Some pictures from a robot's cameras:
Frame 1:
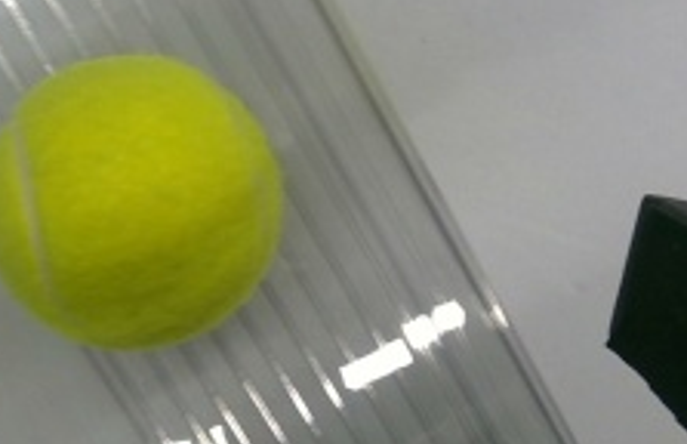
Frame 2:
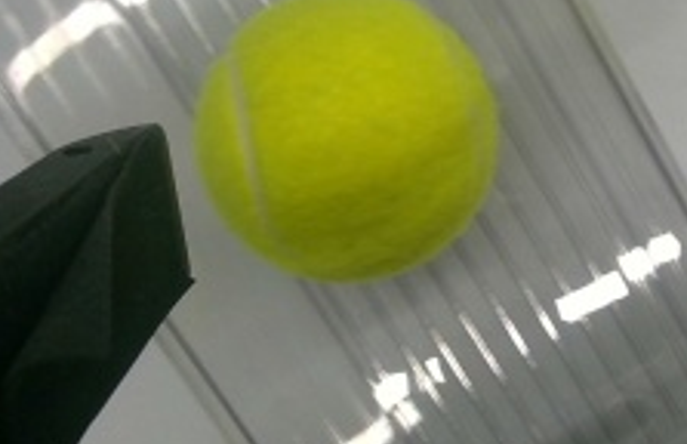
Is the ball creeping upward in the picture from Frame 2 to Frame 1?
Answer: no
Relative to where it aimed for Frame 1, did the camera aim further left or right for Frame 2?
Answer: left
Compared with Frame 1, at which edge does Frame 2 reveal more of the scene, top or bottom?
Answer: bottom
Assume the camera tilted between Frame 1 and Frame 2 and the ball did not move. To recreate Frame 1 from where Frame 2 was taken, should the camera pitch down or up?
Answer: up
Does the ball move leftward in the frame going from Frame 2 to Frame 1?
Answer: yes
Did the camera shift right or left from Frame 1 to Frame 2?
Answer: left
